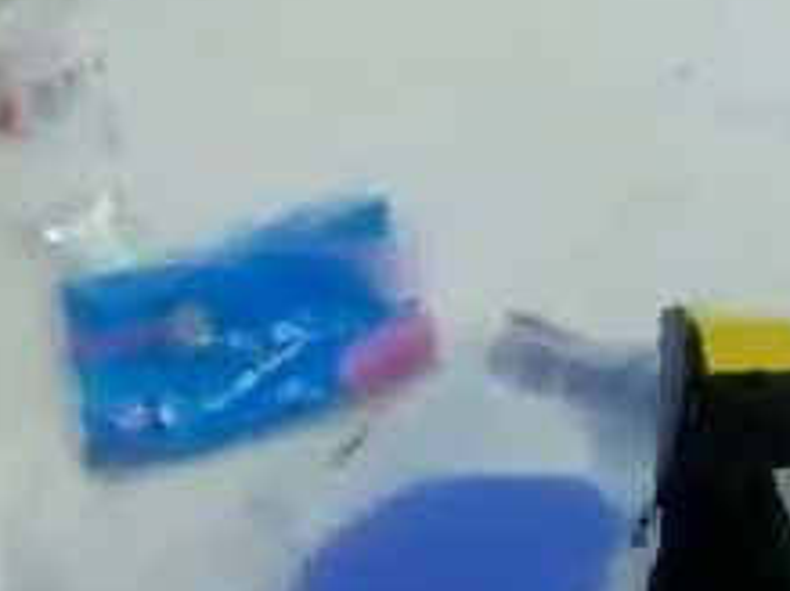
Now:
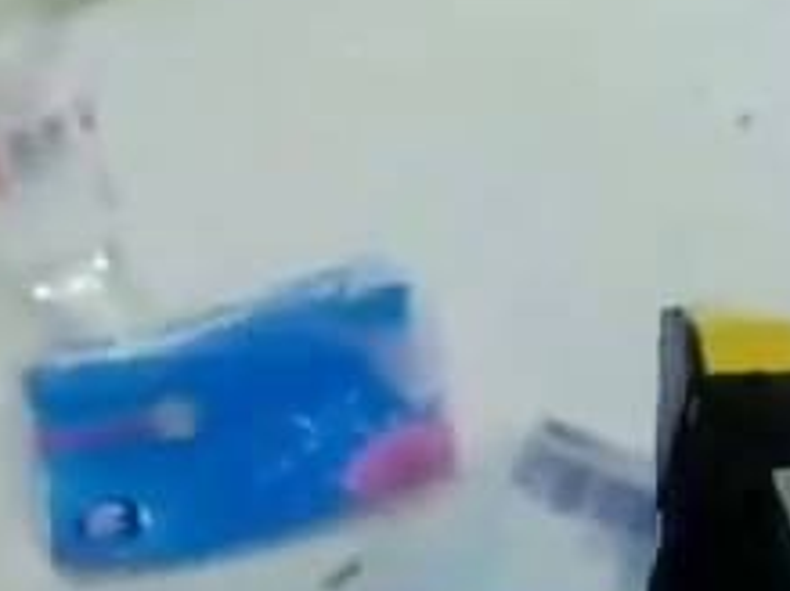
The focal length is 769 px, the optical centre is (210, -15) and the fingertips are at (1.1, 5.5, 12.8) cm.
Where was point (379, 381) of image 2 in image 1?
[365, 286]
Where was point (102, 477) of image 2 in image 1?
[131, 376]
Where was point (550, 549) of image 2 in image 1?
[526, 420]
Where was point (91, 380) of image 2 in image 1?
[116, 290]
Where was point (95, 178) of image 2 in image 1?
[104, 128]
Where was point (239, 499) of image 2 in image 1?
[250, 395]
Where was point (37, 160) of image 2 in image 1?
[58, 106]
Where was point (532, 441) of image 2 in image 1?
[503, 331]
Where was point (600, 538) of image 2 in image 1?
[571, 410]
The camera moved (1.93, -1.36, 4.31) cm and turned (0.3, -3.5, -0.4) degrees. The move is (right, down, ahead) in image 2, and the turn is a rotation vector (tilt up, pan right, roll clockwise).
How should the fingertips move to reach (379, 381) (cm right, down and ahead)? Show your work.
In image 1: (365, 286)
Lens distortion: too large to triangulate
Depth by eye ≈ 21.7 cm
Right of the camera ≈ 5.4 cm
Down from the camera ≈ 12.6 cm
Offset = (right, down, depth) - fingertips = (5.4, 12.6, 21.7) - (1.1, 5.5, 12.8) = (4.3, 7.1, 8.9) cm
Would closing now pinch that exact spot? no
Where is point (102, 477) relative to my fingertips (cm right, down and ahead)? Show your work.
In image 1: (131, 376)
Lens distortion: too large to triangulate
Depth by eye ≈ 20.3 cm
Right of the camera ≈ -3.4 cm
Down from the camera ≈ 15.4 cm
Offset = (right, down, depth) - fingertips = (-3.4, 15.4, 20.3) - (1.1, 5.5, 12.8) = (-4.5, 9.9, 7.5) cm
Would closing now pinch that exact spot? no
